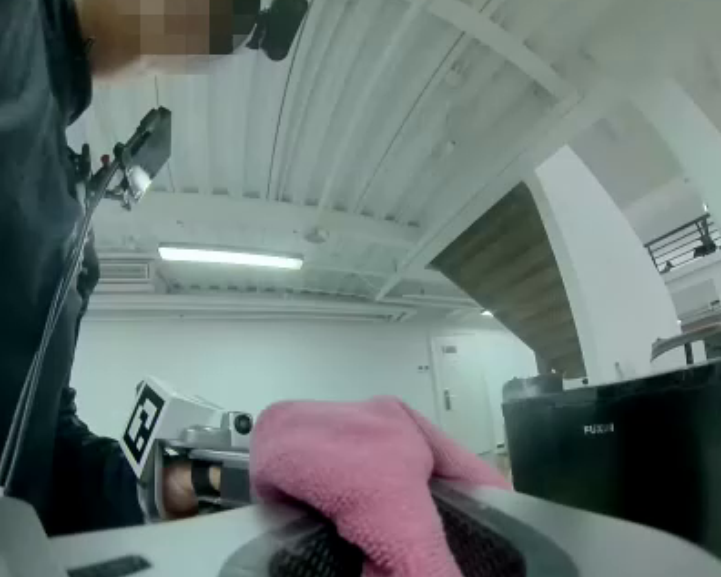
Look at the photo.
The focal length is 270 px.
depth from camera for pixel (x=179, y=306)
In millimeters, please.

2797 millimeters.

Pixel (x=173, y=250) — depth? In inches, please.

81 inches.

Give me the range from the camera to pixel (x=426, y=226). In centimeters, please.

260 centimeters.

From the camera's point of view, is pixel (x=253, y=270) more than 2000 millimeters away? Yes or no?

Yes.

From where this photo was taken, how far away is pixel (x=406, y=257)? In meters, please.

2.78 meters.

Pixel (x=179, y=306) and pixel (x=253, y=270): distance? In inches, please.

36 inches.

